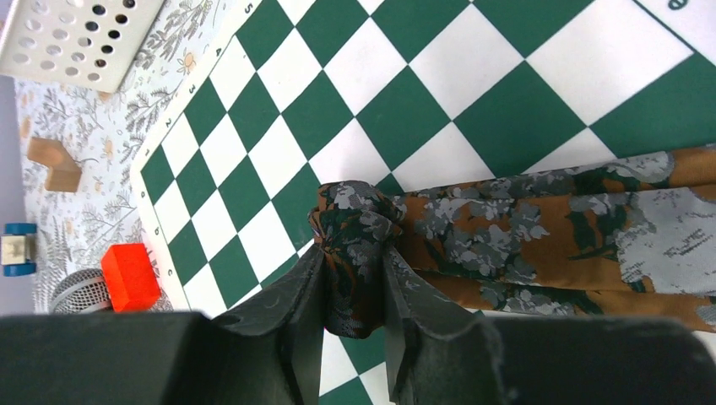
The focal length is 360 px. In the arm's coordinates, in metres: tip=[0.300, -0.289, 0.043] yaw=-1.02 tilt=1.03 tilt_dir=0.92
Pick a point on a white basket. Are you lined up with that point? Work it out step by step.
White basket: pixel (70, 40)
Where the gripper would land if lowered vertically: (390, 247)
Error right in the picture ≈ -0.249 m
Error up in the picture ≈ 0.153 m
Picture right, in the arm's axes = (cos(yaw), sin(yaw)) = (cos(-1.02), sin(-1.02)) = (0.523, -0.852)
Picture up, in the arm's axes = (-sin(yaw), cos(yaw)) = (0.852, 0.523)
Move = error right * picture right + error up * picture up = -0.249 * (0.523, -0.852) + 0.153 * (0.852, 0.523) = (0.000, 0.292) m
Goal = tip + move = (0.300, -0.289) + (0.000, 0.292) = (0.300, 0.003) m
Distance to move = sqrt(0.000^2 + 0.292^2) = 0.292 m
Lined up (within 0.02 m)? 0.292 >= 0.02, so no
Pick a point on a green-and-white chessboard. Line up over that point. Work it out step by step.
Green-and-white chessboard: pixel (404, 94)
Where the gripper would land if lowered vertically: (390, 247)
Error right in the picture ≈ 0.008 m
Error up in the picture ≈ 0.074 m
Picture right, in the arm's axes = (cos(yaw), sin(yaw)) = (cos(-1.02), sin(-1.02)) = (0.523, -0.852)
Picture up, in the arm's axes = (-sin(yaw), cos(yaw)) = (0.852, 0.523)
Move = error right * picture right + error up * picture up = 0.008 * (0.523, -0.852) + 0.074 * (0.852, 0.523) = (0.067, 0.032) m
Goal = tip + move = (0.300, -0.289) + (0.067, 0.032) = (0.367, -0.257) m
Distance to move = sqrt(0.067^2 + 0.032^2) = 0.074 m
Lined up before the move (within 0.02 m)? 0.074 >= 0.02, so no
